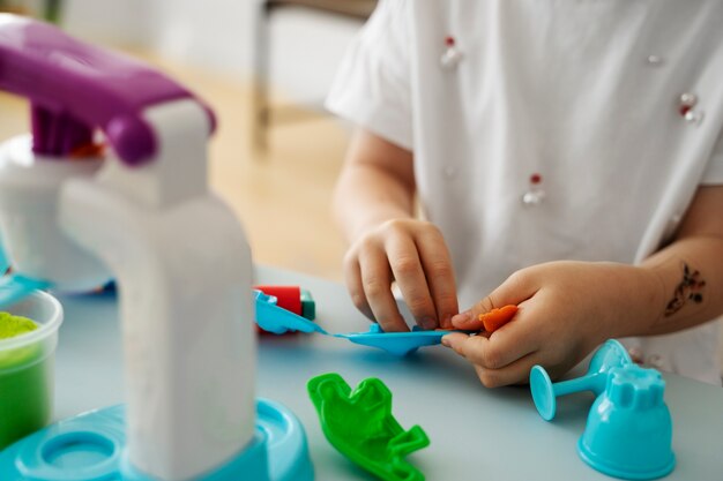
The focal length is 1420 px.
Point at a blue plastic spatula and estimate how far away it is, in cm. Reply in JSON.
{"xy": [367, 338], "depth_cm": 85.3}
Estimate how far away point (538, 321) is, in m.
0.817
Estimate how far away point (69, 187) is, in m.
0.628
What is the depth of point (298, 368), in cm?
84.4
